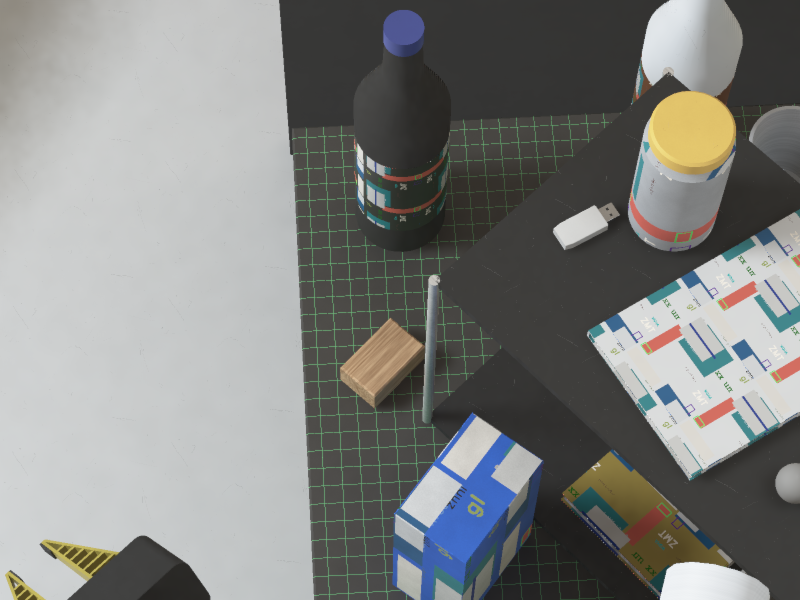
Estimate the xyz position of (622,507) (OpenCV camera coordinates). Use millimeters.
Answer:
(176, 164, 1859)

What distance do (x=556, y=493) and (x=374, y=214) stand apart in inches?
10.72

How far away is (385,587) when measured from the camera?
1853 millimetres

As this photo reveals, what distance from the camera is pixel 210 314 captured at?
2.636 meters

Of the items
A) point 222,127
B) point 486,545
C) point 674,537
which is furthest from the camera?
point 222,127

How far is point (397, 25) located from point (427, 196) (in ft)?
0.704

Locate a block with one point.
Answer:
(382, 363)

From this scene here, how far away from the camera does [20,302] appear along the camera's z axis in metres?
2.640

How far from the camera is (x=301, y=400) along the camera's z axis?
8.511 ft

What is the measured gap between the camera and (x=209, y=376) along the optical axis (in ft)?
8.547

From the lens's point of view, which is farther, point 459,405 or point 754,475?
point 459,405

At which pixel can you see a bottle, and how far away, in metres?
[401,142], 1.802 metres

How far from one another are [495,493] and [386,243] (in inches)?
12.96

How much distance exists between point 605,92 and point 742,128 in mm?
614

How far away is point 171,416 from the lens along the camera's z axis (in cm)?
258.5

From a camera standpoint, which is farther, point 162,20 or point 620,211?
point 162,20

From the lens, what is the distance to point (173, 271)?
2.658 meters

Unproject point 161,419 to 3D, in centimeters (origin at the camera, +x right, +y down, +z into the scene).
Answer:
(-26.3, 13.2, 258.3)

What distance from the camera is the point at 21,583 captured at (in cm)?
166.1
